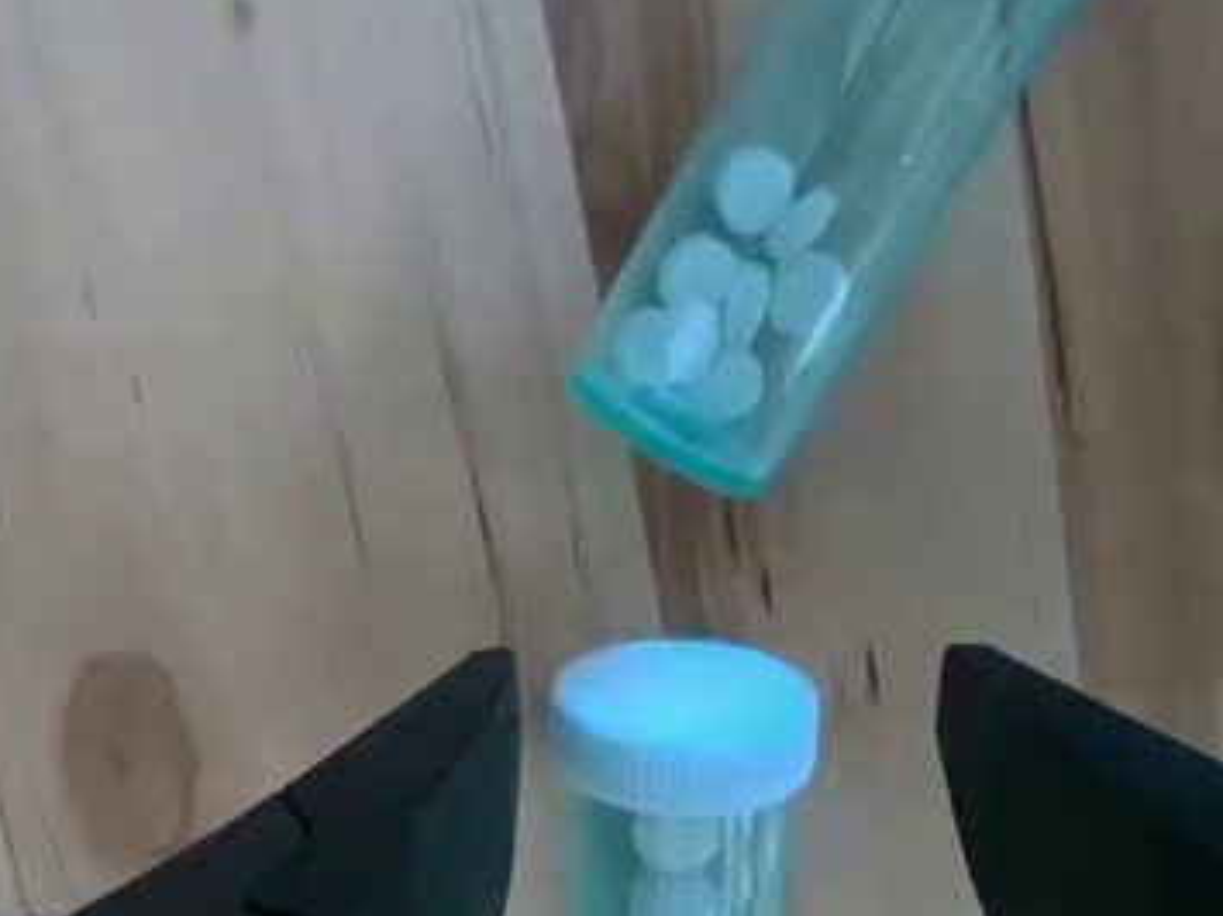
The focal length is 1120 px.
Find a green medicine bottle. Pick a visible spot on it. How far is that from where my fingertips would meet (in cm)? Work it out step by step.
Where the fingertips would meet: at (748, 691), depth ~ 10.9 cm
Green medicine bottle: at (680, 879), depth ~ 11.6 cm
Forward = object depth - fingertip depth = 11.6 - 10.9 = 0.7 cm
Right of the fingertips ~ -0.6 cm
Down from the fingertips ~ 2.1 cm
Distance = sqrt(forward**2 + right**2 + down**2) = sqrt(0.7**2 + (-0.6)**2 + 2.1**2) = 2.3 cm
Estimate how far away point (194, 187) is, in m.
0.119
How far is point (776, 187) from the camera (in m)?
0.105
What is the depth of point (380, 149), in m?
0.117
